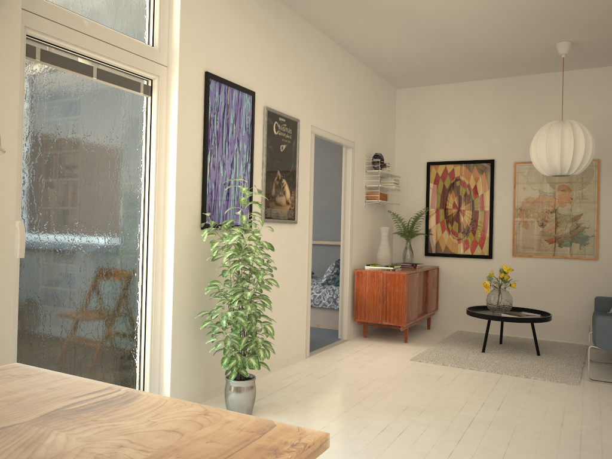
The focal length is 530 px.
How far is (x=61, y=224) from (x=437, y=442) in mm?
2238

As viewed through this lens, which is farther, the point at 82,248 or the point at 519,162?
the point at 519,162

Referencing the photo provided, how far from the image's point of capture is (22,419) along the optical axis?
97cm

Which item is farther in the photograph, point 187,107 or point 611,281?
point 611,281

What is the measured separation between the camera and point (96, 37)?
8.93 ft

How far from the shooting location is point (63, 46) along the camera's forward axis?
2.58 m

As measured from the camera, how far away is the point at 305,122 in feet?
14.9

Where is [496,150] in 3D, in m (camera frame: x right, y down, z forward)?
(2.17, -0.85, 6.03)

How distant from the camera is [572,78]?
5679mm

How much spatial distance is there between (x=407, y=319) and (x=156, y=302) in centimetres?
287

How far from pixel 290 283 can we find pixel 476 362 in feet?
5.77

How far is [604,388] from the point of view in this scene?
12.8ft

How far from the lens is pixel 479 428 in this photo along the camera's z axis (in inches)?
120

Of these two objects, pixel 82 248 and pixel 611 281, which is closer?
pixel 82 248

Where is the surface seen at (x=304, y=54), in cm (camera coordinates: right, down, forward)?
(-1, -145, 450)

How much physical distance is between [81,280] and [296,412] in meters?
1.48

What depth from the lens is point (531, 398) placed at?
363 cm

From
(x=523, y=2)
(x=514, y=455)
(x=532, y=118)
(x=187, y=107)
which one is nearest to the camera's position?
(x=514, y=455)

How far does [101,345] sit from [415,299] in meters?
3.46

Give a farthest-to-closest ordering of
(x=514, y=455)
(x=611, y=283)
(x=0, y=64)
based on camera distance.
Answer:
1. (x=611, y=283)
2. (x=514, y=455)
3. (x=0, y=64)

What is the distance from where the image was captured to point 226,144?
11.6 feet

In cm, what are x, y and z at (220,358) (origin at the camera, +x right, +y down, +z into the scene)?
(-57, 89, 354)

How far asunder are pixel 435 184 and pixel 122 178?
4273mm
